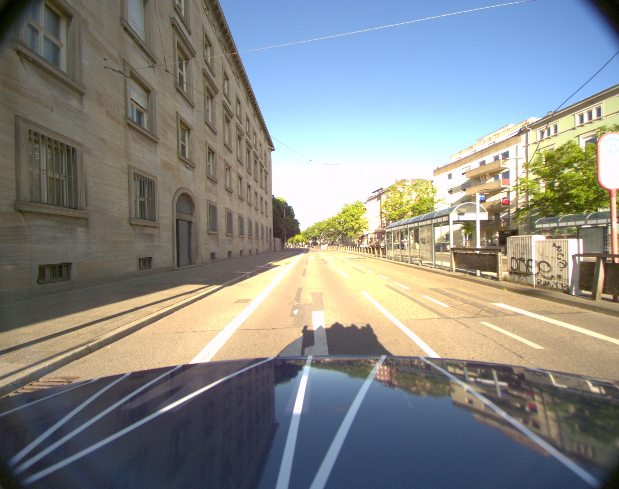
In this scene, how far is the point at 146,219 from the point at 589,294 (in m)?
15.1

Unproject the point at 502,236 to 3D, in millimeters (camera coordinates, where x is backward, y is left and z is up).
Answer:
(-34377, -30395, 1698)

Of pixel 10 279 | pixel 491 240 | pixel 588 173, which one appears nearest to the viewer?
pixel 10 279

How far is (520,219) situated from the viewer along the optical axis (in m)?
23.8

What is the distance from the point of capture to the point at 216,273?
12.0 m

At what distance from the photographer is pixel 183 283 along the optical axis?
8.93 meters

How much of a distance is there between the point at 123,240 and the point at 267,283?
19.5ft

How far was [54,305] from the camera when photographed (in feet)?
19.0

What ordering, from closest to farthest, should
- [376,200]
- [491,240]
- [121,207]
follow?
[121,207] → [491,240] → [376,200]

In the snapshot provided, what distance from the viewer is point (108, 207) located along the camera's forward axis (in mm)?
8001

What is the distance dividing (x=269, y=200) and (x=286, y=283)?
30987mm

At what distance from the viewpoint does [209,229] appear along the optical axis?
15.7 m

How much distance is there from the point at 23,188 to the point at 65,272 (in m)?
2.50

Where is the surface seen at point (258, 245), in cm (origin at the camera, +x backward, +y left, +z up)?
(-3009, 722, 22)

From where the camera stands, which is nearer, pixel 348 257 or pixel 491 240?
pixel 348 257

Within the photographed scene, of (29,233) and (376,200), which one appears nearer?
(29,233)

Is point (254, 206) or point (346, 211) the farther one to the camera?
point (346, 211)

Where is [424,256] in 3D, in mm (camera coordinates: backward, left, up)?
(-11811, -6177, -529)

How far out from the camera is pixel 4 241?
528 centimetres

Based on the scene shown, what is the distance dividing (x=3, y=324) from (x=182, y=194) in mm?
9531

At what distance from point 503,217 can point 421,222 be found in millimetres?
28887

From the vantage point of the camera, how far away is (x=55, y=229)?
6.34 metres

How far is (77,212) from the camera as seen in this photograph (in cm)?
692
